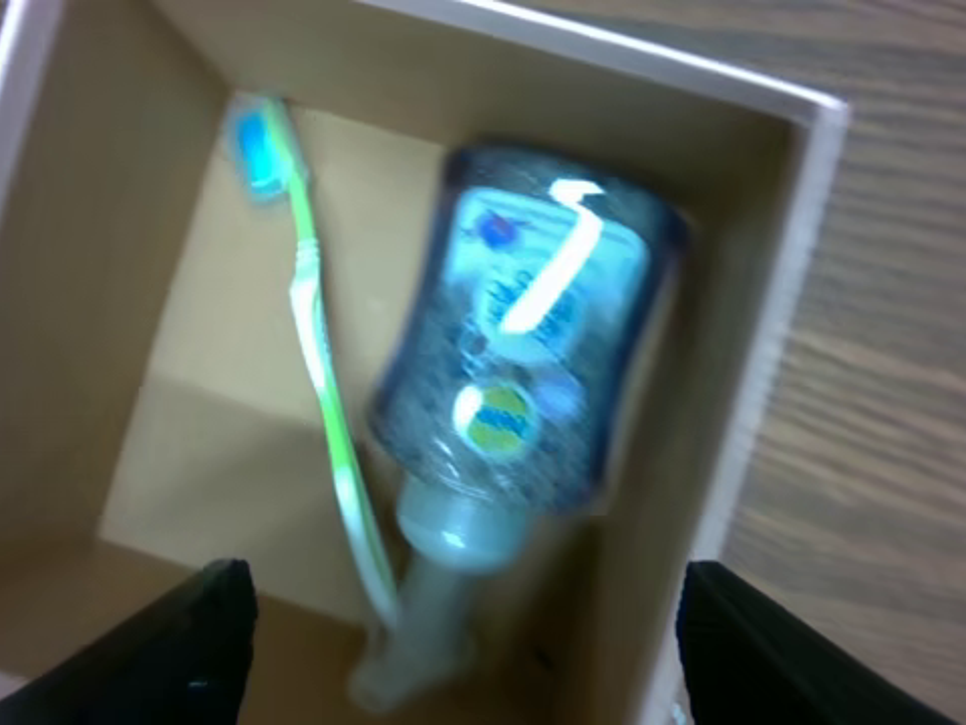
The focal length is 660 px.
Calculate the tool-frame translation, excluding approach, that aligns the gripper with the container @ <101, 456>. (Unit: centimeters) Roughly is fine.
13 to the left and 6 down
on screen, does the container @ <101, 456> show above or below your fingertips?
above
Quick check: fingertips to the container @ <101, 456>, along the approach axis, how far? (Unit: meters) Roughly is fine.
0.13
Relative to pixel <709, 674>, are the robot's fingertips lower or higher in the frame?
higher
